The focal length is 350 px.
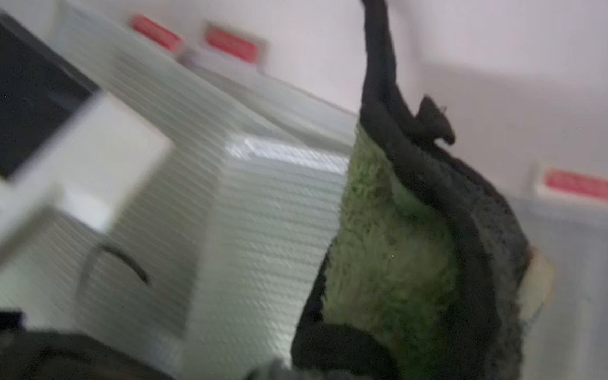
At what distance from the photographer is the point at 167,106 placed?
17.2 cm

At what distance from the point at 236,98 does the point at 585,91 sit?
13.9 centimetres

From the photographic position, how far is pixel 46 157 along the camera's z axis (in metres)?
0.103

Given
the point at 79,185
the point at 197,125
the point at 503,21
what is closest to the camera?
the point at 79,185

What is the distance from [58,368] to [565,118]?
183mm

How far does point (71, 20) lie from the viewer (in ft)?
0.640

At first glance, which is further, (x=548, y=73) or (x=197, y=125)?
(x=197, y=125)

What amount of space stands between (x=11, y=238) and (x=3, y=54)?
4.2 centimetres

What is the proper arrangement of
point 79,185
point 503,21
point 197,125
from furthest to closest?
point 197,125, point 503,21, point 79,185

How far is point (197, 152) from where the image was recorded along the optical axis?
0.542 ft

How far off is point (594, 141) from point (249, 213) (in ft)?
0.450

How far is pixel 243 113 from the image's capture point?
16.0 cm

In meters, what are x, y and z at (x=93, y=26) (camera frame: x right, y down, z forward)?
(-0.093, -0.068, 0.190)

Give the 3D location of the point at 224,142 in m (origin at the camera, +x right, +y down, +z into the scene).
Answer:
(-0.032, -0.018, 0.162)

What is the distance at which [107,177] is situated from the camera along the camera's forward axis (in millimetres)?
105

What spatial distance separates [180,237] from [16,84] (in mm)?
75

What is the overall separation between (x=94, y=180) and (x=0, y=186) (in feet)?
0.061

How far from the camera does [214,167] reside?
16.2 centimetres

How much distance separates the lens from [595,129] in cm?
11.4

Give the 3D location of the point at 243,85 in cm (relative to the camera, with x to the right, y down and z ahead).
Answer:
(-2.4, -4.1, 16.2)

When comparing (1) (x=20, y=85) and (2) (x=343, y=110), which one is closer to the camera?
(1) (x=20, y=85)

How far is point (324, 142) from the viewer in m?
0.147

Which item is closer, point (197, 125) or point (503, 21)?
point (503, 21)
